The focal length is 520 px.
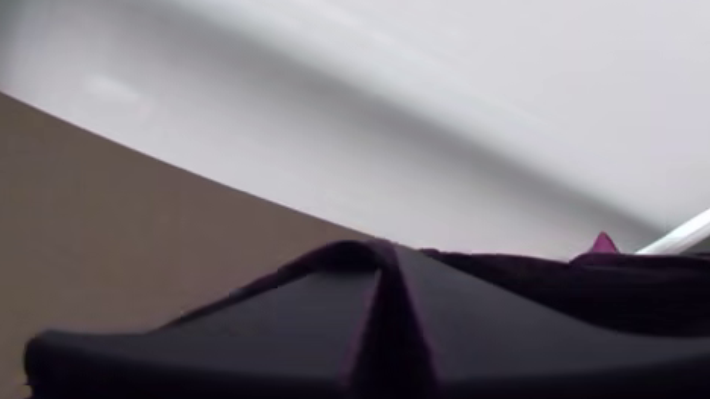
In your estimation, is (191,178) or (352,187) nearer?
(191,178)

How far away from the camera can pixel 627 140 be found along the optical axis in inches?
28.83

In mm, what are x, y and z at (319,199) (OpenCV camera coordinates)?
(-57, 0, 833)

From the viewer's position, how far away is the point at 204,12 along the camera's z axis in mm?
515

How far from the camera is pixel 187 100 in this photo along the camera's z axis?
2.067ft

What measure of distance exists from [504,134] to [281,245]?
0.341 meters

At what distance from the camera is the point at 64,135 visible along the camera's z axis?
0.507 meters

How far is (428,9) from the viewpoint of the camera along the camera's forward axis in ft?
1.717

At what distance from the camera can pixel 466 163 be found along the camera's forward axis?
76.5 centimetres

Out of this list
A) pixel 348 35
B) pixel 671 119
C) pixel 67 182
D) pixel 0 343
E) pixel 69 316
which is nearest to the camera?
pixel 0 343

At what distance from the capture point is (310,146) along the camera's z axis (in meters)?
0.717

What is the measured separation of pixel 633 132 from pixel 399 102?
0.376m

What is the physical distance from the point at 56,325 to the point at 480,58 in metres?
0.535

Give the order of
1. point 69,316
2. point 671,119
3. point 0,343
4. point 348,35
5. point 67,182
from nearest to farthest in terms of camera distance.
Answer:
point 0,343, point 69,316, point 67,182, point 348,35, point 671,119

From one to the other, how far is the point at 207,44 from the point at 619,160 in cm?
64.8

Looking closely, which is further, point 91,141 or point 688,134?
point 688,134

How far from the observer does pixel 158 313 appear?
48.7 cm

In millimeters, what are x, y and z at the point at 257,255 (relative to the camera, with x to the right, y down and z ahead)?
(-112, 66, 594)

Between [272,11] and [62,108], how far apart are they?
13.51 inches

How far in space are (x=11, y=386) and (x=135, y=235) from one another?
209mm

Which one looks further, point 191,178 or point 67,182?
point 191,178

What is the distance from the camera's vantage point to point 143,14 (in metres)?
0.511

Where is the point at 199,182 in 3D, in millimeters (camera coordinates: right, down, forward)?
(-181, -16, 591)
